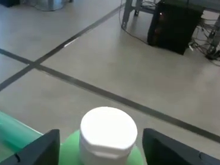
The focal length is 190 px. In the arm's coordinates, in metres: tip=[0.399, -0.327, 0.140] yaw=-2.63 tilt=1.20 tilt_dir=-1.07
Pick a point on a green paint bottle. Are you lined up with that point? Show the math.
Green paint bottle: at (103, 161)
Going straight down, the gripper lands at: (106, 137)
Offset right in the image ≈ -0.004 m
Offset up in the image ≈ -0.020 m
Image right, in the arm's axes = (cos(yaw), sin(yaw)) = (cos(-2.63), sin(-2.63)) = (-0.872, -0.490)
Image up, in the arm's axes = (-sin(yaw), cos(yaw)) = (0.490, -0.872)
Move = offset right · image right + offset up · image up = -0.004 · (-0.872, -0.490) + (-0.020) · (0.490, -0.872) = (-0.006, 0.019) m
Goal = tip + move = (0.399, -0.327) + (-0.006, 0.019) = (0.393, -0.308) m
Distance to move = √((-0.006)² + 0.019²) = 0.01992 m
Lined up (within 0.02 m)? 0.01992 < 0.02, so yes
